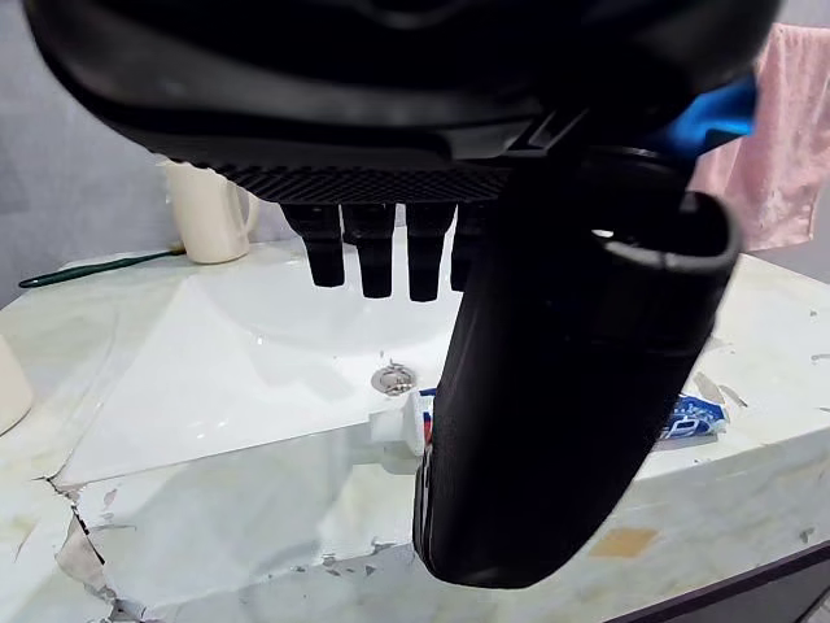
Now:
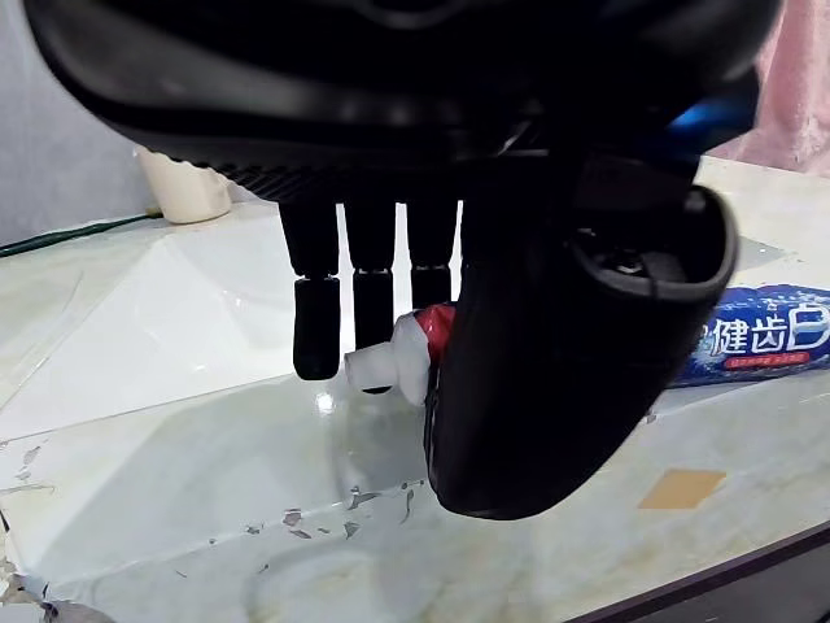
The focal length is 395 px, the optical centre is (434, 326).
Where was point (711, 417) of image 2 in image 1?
[645, 490]
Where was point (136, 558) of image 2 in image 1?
[213, 588]
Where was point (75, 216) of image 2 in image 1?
[103, 248]
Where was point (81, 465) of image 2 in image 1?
[156, 508]
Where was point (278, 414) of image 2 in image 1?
[311, 471]
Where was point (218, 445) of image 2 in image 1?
[266, 496]
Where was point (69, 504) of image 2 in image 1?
[152, 541]
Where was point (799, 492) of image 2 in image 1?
[725, 546]
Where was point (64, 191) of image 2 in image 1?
[93, 225]
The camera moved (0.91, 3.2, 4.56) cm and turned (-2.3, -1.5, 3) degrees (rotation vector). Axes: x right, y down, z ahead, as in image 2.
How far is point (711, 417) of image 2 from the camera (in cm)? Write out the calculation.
In image 1: (645, 490)
Lens distortion: small
With the camera's turn undone = (645, 490) rotated by (2.3, 1.5, -3) degrees = (663, 463)
Parallax in x = 663 - 711 = -48 px
Pixels from centre = 663 - 434 = 229 px
Depth = (focal length × move right - pixels from centre × move ahead) / parallax = (395 × 0.91 - 229 × 4.56) / (-48) = (359.45 - 1044.24) / (-48) = -684.79 / (-48) = 14.3 cm
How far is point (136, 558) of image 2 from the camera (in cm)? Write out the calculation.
In image 1: (213, 588)
Lens distortion: small
With the camera's turn undone = (213, 588) rotated by (2.3, 1.5, -3) degrees = (245, 573)
Parallax in x = 245 - 136 = 109 px
Pixels from centre = 245 - 434 = -189 px
Depth = (focal length × move right - pixels from centre × move ahead) / parallax = (395 × 0.91 - (-189) × 4.56) / 109 = (359.45 - (-861.84)) / 109 = 1221.29 / 109 = 11.2 cm
